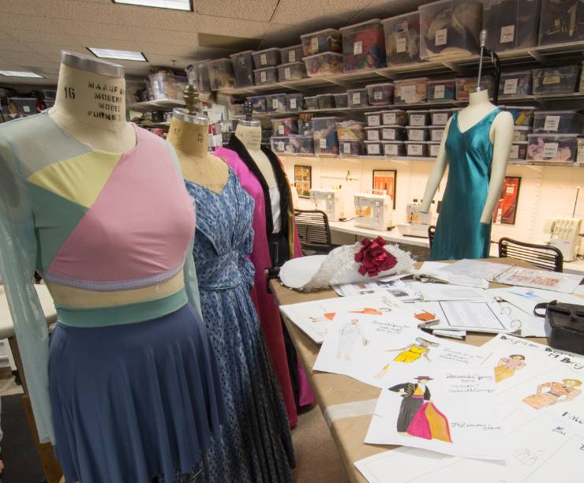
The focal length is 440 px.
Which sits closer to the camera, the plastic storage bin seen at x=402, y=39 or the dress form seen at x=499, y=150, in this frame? The closer one is the dress form.
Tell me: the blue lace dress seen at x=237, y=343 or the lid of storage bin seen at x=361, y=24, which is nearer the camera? Going with the blue lace dress.
